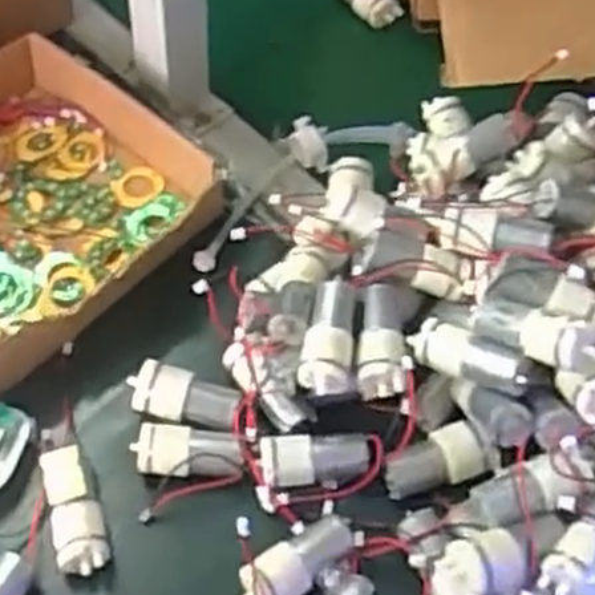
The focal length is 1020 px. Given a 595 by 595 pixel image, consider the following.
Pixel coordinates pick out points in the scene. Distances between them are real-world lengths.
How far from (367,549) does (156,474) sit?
12.2 cm

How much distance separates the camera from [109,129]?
73.8 centimetres

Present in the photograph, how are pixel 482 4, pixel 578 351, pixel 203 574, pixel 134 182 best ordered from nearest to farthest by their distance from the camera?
pixel 578 351 < pixel 203 574 < pixel 134 182 < pixel 482 4

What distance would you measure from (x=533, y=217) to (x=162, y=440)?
0.816 feet

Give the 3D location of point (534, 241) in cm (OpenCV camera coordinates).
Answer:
(13.5, -3.4, 59.7)

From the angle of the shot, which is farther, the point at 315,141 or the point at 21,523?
the point at 315,141

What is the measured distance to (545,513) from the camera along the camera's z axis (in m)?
0.551

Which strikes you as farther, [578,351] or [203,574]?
[203,574]

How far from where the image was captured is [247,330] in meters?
0.616

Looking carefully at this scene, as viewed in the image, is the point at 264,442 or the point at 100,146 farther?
the point at 100,146

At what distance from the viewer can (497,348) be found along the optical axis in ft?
1.830

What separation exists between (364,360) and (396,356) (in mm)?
18

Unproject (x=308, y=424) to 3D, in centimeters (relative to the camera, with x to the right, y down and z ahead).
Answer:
(0.5, 7.0, 59.9)

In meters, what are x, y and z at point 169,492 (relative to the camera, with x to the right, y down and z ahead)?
(-0.072, 0.106, 0.587)

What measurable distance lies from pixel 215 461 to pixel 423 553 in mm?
119

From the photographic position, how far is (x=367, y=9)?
0.841 metres

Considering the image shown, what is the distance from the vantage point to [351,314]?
0.595m

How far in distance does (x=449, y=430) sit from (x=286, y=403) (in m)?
0.093

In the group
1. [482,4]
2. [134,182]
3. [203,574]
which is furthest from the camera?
[482,4]

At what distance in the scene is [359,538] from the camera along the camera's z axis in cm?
56.8

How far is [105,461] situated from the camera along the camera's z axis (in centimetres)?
60.0

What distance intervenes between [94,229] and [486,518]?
31.5 cm

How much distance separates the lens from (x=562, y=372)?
21.39 inches
